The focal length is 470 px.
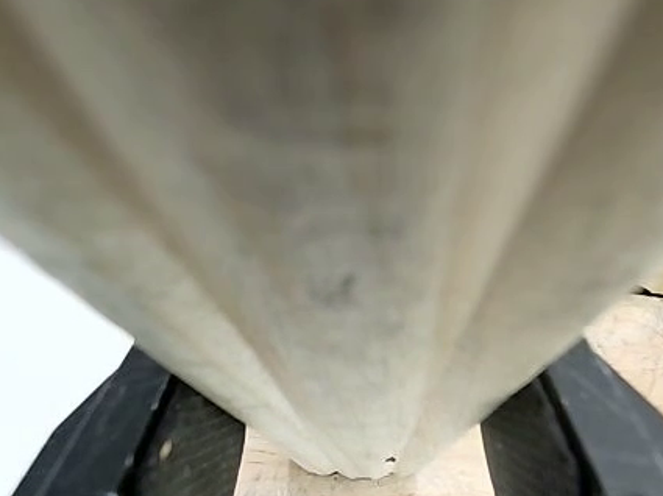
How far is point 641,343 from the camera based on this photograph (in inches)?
7.24

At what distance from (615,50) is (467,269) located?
0.024m

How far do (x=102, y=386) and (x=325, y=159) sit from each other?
0.049 meters

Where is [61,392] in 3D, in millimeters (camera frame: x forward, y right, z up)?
(191, -104, -56)

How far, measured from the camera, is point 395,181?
0.133ft

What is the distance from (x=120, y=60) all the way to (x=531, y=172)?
3.4 centimetres

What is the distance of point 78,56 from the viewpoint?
0.036 metres

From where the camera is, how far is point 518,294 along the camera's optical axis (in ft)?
0.172

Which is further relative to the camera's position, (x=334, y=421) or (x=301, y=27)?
(x=334, y=421)

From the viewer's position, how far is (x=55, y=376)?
19.5cm

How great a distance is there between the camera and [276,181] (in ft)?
0.135

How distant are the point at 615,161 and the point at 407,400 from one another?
0.042 metres

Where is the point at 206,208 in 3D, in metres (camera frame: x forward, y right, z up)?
(0.044, -0.011, 0.004)

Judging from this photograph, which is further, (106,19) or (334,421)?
(334,421)

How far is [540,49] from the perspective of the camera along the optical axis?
34 mm

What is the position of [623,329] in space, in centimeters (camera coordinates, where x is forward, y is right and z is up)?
(18.8, 12.1, -3.4)

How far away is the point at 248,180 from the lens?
41mm

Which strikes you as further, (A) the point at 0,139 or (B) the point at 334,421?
(B) the point at 334,421

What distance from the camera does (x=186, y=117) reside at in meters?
0.038
